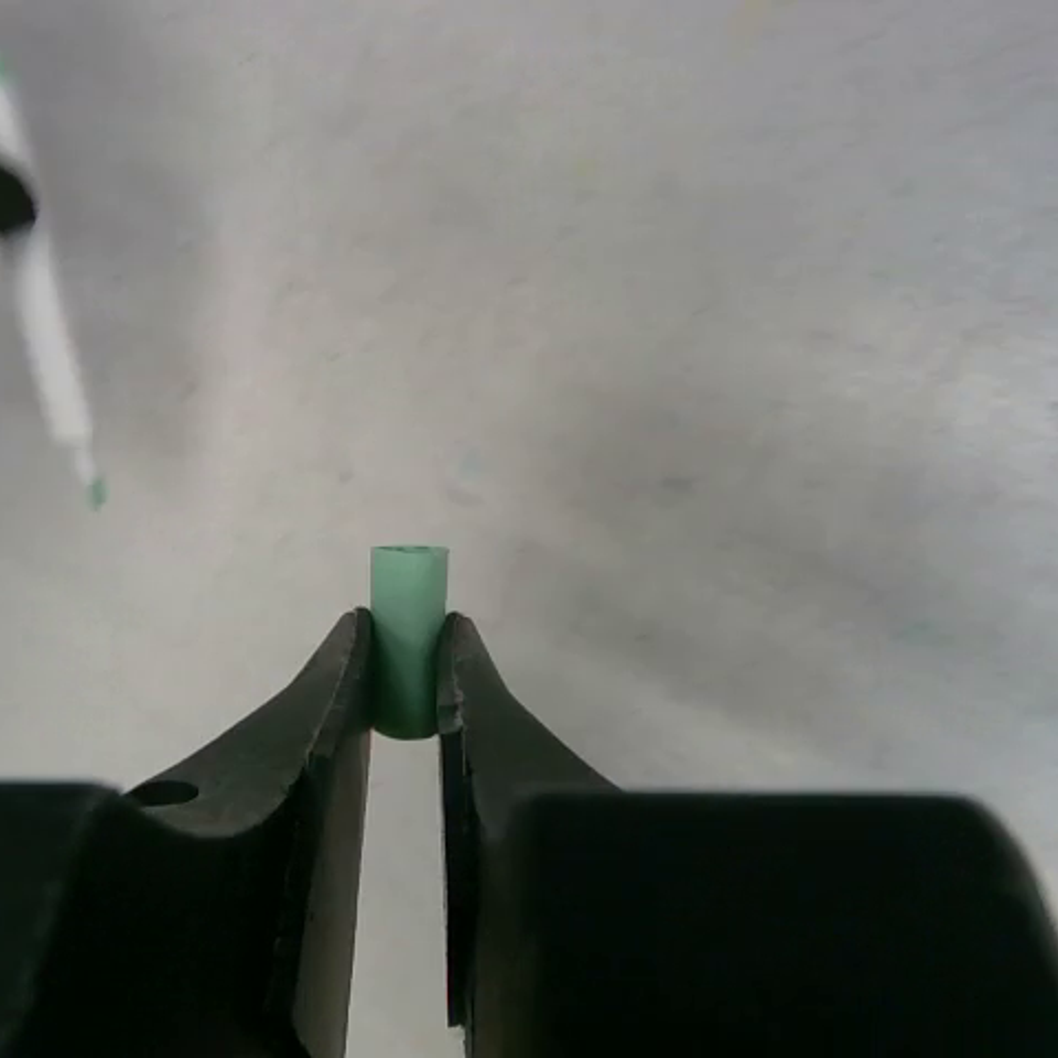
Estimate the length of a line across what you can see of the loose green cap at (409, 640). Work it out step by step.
Actual size ≈ 3.2 cm
Opposite edges: (409, 545), (409, 739)
Apparent size = 739 - 545 = 194 px
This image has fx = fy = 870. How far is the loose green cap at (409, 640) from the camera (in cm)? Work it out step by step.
Depth = focal length × actual size / apparent size = 870 × 3.2 / 194 = 14.4 cm
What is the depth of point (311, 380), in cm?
25.9
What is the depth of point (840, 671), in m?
0.196
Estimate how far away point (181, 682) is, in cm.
29.4
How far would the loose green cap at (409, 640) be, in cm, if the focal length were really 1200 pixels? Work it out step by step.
Depth = focal length × actual size / apparent size = 1200 × 3.2 / 194 = 19.8 cm
